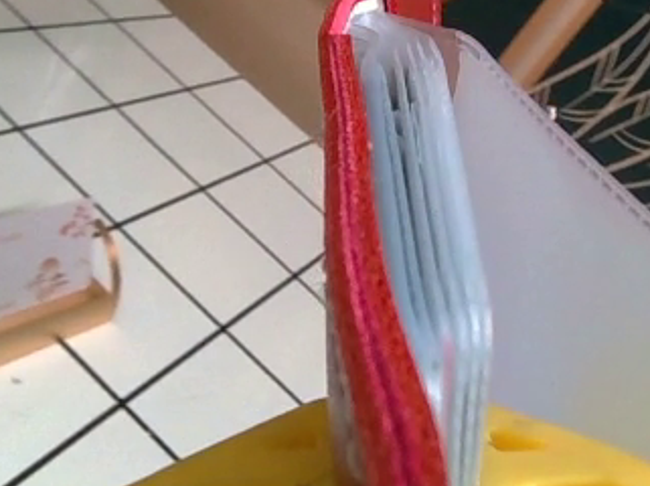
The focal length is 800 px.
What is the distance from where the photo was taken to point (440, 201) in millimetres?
72

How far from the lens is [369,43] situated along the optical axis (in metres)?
0.085

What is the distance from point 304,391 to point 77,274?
6.47 inches

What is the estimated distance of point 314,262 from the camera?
648 mm

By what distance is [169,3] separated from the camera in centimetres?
90.0

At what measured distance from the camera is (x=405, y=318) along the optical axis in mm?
65

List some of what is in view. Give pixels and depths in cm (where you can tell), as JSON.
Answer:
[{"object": "pale panel", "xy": [596, 270]}, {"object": "card holder", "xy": [379, 270], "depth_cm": 6.6}]

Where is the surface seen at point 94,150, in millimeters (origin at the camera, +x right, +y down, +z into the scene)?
(-168, -68, 592)

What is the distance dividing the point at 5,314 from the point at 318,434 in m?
0.379

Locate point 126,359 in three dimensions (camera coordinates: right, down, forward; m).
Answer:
(-0.112, 0.065, 0.474)

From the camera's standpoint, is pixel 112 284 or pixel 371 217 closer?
pixel 371 217

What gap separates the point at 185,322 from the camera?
52.1 centimetres

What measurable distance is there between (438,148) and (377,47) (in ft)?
0.051

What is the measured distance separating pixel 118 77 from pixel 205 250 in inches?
7.74

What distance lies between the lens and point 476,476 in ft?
0.221

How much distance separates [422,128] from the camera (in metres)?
0.077

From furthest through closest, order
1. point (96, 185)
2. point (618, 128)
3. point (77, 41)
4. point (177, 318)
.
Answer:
point (618, 128) > point (77, 41) > point (96, 185) > point (177, 318)

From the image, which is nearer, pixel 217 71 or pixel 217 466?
pixel 217 466
